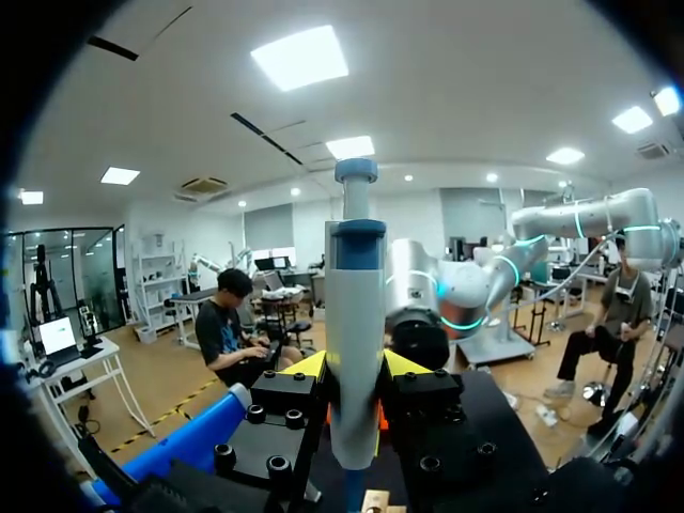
viewer distance to point <431, 208>	5.0 meters.
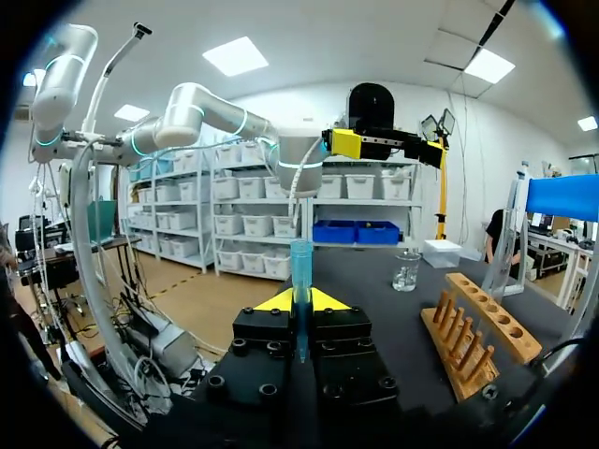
viewer distance to point <390, 196>	1.8 meters.
